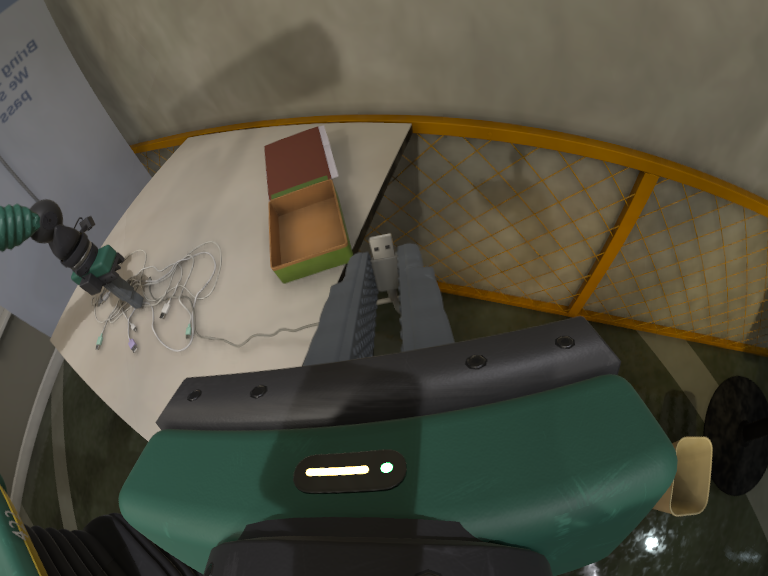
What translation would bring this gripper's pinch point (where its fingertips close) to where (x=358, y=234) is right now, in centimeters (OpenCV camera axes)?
(-4.4, -7.8, 36.1)

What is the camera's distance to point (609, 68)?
44.2 centimetres

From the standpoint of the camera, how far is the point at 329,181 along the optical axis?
57.1 cm

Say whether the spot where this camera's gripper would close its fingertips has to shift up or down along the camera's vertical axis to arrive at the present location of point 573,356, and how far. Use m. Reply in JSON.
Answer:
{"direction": "down", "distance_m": 0.025}

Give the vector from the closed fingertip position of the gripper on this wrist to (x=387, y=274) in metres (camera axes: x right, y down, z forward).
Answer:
(0.000, 0.004, -0.005)

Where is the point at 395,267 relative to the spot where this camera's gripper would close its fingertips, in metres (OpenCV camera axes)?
(0.004, 0.000, -0.007)

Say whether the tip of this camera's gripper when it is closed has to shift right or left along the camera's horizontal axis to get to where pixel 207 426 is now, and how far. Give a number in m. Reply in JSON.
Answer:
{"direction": "left", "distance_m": 0.043}

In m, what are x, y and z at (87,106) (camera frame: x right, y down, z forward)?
(-1.061, -0.649, 0.721)

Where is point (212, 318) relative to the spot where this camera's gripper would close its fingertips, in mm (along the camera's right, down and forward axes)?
(-293, 63, 326)

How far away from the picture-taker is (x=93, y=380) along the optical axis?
0.488 m

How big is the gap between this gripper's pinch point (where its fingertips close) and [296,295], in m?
0.348

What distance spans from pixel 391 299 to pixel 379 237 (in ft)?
0.120

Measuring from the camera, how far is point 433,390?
6.3 cm

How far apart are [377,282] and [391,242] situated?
0.94 inches

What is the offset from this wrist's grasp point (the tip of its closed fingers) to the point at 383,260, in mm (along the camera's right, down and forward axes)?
(-2, -4, -9)

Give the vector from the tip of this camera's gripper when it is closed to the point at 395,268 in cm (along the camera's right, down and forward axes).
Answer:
(0.4, 0.1, -0.7)

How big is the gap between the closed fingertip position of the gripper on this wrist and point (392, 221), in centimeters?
94.2

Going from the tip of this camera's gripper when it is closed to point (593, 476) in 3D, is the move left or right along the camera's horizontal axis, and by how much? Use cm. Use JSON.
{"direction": "right", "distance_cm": 2.8}

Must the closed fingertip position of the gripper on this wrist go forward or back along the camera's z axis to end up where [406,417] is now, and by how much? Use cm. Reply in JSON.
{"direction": "back", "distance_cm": 12.5}

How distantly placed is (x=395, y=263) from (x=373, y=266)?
12 millimetres
